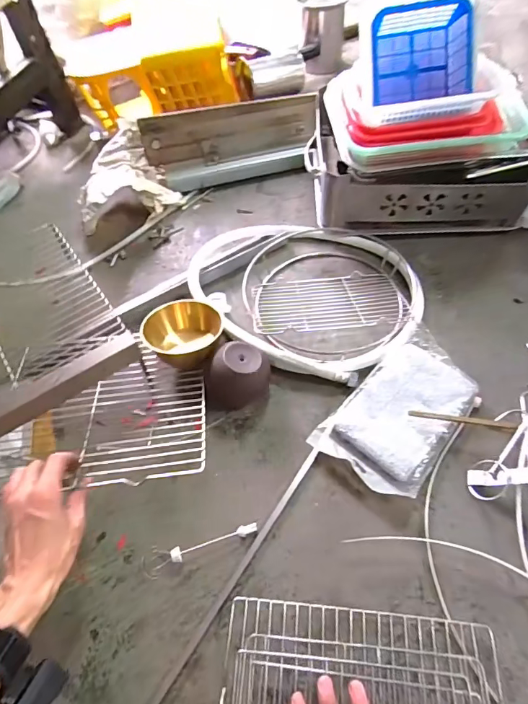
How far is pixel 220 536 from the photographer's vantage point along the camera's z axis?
55.1 centimetres

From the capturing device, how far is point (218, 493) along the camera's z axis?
576mm

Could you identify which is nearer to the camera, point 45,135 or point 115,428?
point 115,428

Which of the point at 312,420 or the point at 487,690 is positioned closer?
the point at 487,690

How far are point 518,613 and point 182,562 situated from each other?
1.312 feet

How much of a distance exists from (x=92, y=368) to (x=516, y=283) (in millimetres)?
721

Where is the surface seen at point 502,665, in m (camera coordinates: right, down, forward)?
(0.258, 0.339, 0.457)

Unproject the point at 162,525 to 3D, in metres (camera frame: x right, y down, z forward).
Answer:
(-0.135, 0.231, 0.562)

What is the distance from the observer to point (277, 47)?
124.1cm

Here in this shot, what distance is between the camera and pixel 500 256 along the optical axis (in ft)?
2.617

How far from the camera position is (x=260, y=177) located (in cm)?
96.1

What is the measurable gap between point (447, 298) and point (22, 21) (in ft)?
3.680

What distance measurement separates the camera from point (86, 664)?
0.483 metres

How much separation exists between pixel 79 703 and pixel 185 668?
0.118 meters

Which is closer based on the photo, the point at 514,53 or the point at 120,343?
the point at 120,343

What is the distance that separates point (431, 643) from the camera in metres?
0.463

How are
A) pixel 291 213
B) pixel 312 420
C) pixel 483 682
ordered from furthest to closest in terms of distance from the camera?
1. pixel 291 213
2. pixel 312 420
3. pixel 483 682

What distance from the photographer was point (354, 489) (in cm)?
57.3

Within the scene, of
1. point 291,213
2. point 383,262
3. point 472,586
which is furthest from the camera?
point 291,213

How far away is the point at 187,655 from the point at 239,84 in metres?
1.282

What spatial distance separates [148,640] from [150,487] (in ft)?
0.575

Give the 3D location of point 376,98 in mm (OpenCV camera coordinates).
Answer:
(188, -422, 703)

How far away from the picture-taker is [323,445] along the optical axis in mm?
591
